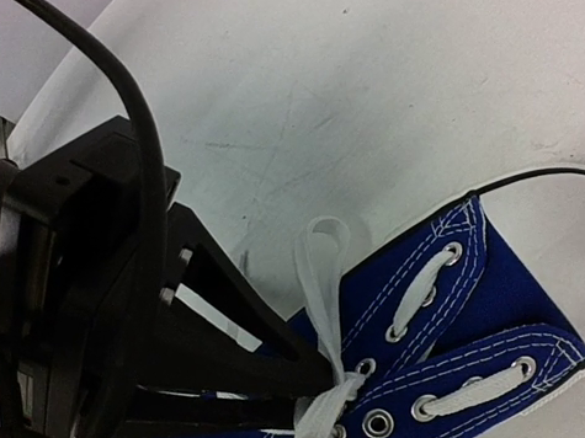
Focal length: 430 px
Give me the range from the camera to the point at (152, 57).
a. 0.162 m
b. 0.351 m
b
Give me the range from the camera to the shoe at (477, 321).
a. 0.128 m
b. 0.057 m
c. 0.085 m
a
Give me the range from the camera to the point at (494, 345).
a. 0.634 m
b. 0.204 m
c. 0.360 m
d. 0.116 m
d
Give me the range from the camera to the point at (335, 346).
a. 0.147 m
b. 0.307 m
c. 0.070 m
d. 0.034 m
a
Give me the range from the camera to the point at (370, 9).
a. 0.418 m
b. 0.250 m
b
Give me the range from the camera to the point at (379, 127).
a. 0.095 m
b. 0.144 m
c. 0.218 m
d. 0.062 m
c
